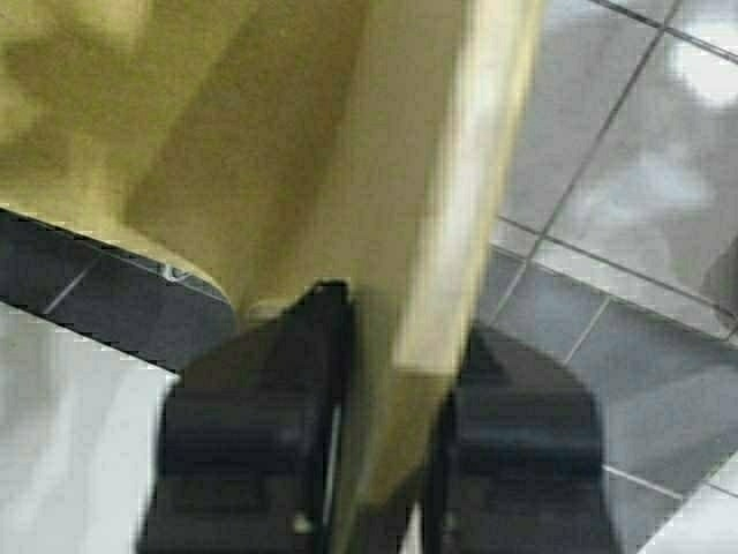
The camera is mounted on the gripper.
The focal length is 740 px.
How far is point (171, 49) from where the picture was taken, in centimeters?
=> Approximately 44.0 centimeters.
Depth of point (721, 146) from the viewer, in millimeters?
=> I'd estimate 805 millimeters.
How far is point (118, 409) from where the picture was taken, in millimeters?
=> The depth is 872 millimeters.
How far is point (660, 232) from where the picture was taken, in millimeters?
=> Looks like 869 millimeters.
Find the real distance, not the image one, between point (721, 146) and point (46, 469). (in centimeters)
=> It's about 79.3 centimeters.
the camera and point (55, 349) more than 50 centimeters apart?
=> Yes.
